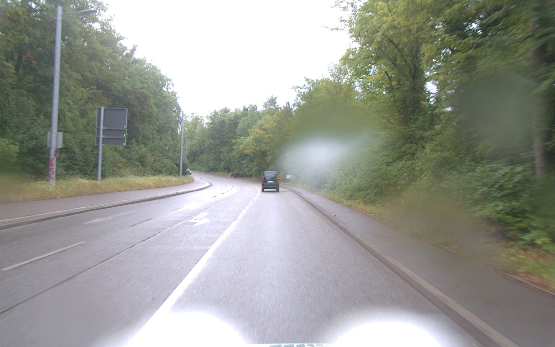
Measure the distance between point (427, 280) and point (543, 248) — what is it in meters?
3.18

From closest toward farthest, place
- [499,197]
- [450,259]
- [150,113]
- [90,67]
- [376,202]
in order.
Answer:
[450,259] < [499,197] < [376,202] < [90,67] < [150,113]

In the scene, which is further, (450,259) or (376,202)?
(376,202)

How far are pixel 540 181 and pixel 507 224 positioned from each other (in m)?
1.23

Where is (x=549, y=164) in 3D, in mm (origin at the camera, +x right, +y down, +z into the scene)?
(6473, -142, 11272)

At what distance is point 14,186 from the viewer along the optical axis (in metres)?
19.6

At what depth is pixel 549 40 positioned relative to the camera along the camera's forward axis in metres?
7.95

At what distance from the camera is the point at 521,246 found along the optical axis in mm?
7970

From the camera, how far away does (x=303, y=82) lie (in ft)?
218

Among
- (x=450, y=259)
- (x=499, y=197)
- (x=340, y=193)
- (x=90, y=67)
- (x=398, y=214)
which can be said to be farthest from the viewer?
(x=90, y=67)

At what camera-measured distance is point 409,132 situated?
2146 cm

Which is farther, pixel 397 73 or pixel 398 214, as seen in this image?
pixel 397 73

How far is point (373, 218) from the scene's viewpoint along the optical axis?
15.4 m

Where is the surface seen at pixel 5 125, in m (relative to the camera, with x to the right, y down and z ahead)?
(-13.01, -2.00, 22.00)

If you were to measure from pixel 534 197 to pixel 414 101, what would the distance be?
12.8 metres

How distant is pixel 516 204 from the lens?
30.1 ft

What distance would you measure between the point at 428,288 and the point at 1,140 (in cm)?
2268

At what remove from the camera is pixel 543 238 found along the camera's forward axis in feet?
26.7

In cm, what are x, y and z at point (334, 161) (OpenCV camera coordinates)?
(394, -66, 3503)

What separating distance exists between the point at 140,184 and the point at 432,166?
26982mm

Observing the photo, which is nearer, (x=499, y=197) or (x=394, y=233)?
(x=499, y=197)

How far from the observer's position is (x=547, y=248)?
8.11m

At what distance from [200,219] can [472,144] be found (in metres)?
9.65
